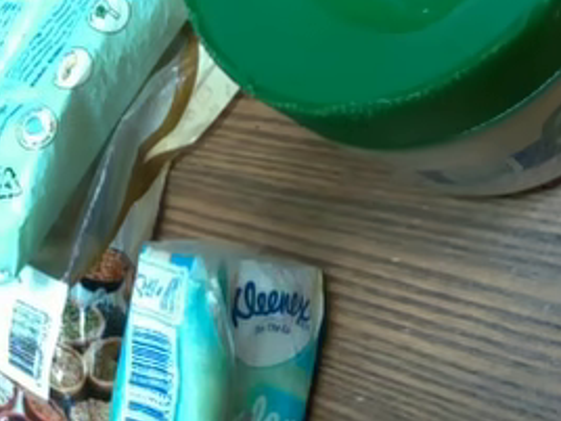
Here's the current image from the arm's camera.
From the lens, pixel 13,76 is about 193 millimeters away.
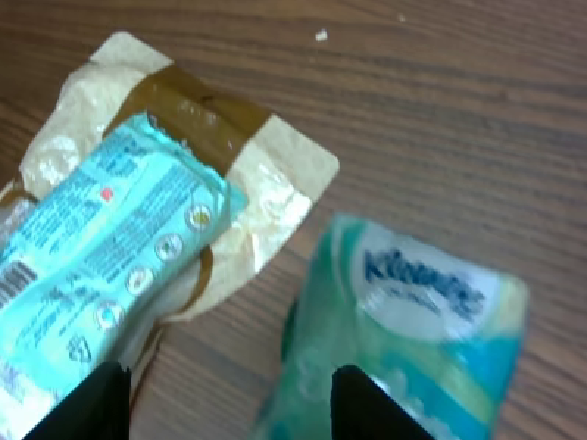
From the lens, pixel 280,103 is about 254 millimeters away.
